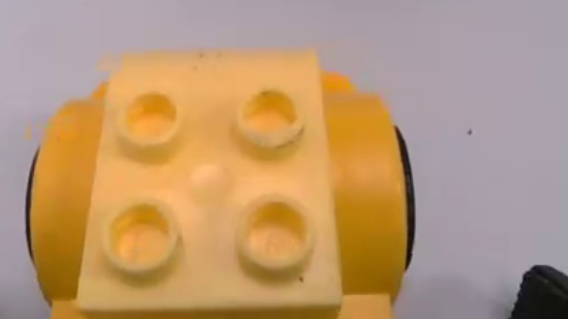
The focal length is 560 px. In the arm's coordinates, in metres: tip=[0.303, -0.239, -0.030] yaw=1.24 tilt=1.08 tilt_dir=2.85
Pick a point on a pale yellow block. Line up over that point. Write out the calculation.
Pale yellow block: pixel (211, 301)
Where the gripper would land: (251, 301)
Offset right in the picture ≈ -0.002 m
Offset up in the picture ≈ -0.008 m
Picture right, in the arm's axes = (cos(yaw), sin(yaw)) = (cos(1.24), sin(1.24)) = (0.325, 0.946)
Picture up, in the arm's axes = (-sin(yaw), cos(yaw)) = (-0.946, 0.325)
Move = offset right × picture right + offset up × picture up = -0.002 × (0.325, 0.946) + (-0.008) × (-0.946, 0.325) = (0.007, -0.004) m
New position = tip + move = (0.303, -0.239) + (0.007, -0.004) = (0.310, -0.243) m
Distance to move = √(0.007² + (-0.004)²) = 0.008 m
Lined up before the move (within 0.02 m)? 0.008 < 0.02, so yes
